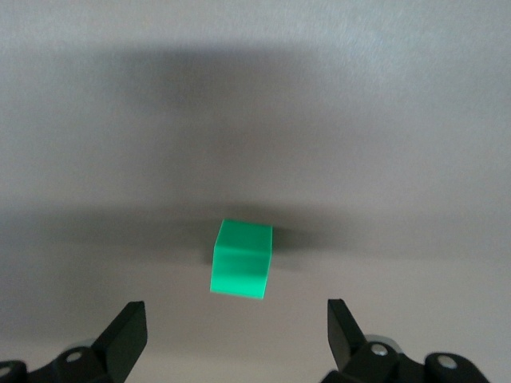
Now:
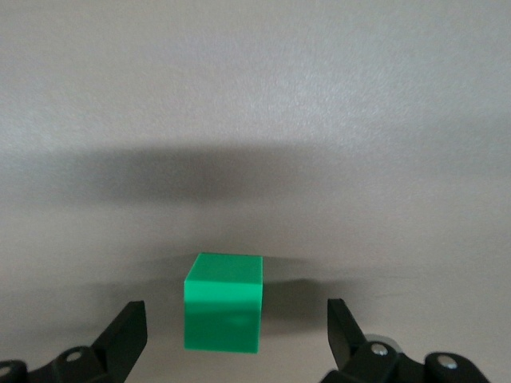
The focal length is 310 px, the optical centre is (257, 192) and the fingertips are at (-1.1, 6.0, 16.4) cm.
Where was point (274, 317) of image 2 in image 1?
[279, 255]
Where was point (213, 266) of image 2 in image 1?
[234, 236]
